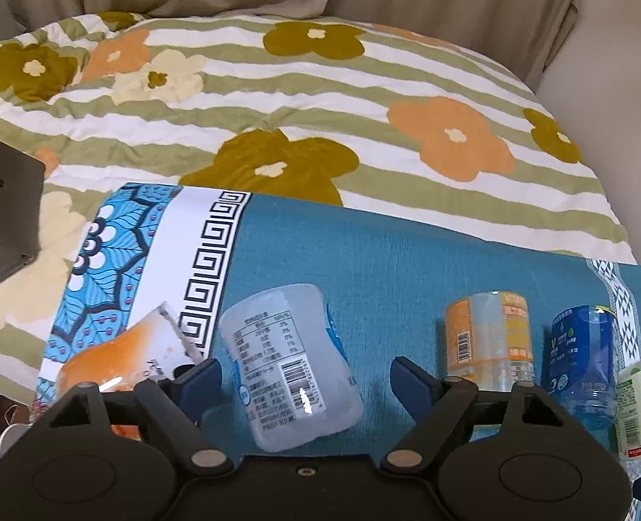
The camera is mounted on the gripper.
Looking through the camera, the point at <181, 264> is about 22.2 cm away.
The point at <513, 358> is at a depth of 15.7 cm.
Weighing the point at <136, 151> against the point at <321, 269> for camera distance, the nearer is the point at <321, 269>.
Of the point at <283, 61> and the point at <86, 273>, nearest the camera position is the point at <86, 273>.
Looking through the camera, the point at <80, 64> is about 67.4 cm away.
